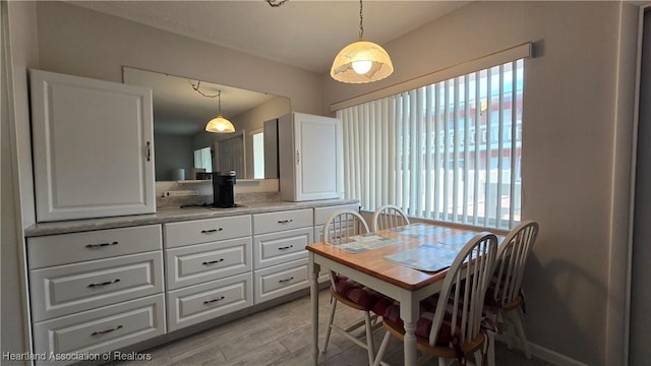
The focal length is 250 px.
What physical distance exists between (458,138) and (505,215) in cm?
67

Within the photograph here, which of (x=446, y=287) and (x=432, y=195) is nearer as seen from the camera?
(x=446, y=287)

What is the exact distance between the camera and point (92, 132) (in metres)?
1.66

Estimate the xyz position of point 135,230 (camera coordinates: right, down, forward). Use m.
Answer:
(-1.23, 0.31, 1.64)

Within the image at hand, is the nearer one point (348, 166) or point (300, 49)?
point (300, 49)

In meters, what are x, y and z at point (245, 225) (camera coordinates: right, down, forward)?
(-0.66, 0.35, 2.09)

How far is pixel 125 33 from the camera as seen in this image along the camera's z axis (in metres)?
2.03

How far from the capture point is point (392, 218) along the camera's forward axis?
93.3 inches

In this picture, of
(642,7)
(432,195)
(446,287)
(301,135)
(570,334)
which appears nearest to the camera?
(446,287)

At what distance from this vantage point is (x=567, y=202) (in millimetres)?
1525

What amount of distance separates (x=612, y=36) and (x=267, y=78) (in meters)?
2.66

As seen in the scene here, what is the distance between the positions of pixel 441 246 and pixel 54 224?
231 cm

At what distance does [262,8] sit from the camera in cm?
197

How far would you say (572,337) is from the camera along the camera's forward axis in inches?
59.5

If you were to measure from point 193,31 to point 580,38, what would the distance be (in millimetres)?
2786

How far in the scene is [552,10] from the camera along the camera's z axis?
1543 millimetres

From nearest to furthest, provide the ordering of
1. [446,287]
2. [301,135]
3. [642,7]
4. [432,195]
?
[446,287], [642,7], [432,195], [301,135]

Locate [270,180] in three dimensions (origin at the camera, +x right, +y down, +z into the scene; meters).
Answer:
(-0.63, -0.03, 2.89)

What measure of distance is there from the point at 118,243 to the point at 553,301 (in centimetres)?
274

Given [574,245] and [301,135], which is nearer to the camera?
[574,245]

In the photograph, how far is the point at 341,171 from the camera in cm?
301

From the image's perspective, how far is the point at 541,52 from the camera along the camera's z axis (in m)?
1.59

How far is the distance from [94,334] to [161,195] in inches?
41.6
